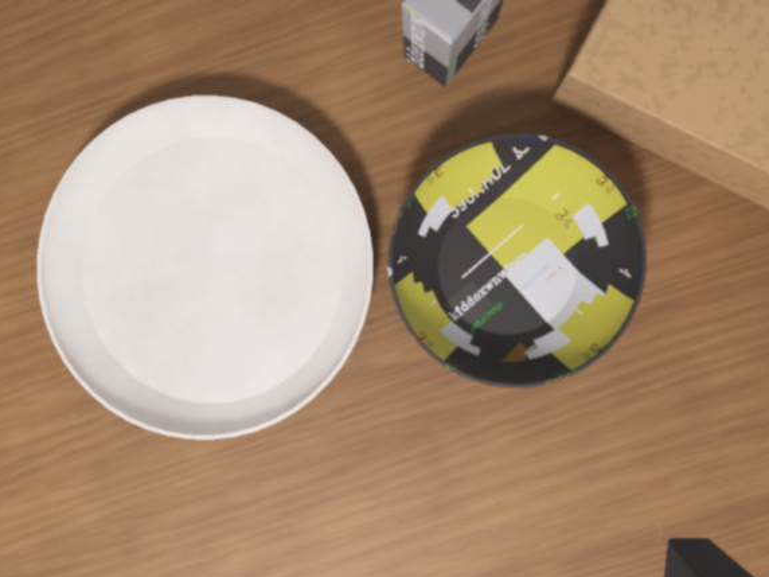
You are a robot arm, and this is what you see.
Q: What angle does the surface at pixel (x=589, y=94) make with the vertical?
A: 0 deg
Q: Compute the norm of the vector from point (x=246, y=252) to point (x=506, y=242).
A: 10.4 cm
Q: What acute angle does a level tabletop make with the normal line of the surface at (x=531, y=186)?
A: 44 deg
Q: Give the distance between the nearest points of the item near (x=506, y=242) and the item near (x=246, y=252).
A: 1.2 cm
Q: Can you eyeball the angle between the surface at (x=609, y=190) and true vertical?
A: 23 deg
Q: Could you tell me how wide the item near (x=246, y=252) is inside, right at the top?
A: 13.2 cm
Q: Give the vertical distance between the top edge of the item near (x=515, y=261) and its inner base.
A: 2.5 cm
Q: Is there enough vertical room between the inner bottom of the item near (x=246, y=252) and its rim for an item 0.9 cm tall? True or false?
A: true
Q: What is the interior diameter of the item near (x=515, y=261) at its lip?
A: 8.8 cm
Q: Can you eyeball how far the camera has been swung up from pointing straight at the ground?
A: 3 deg
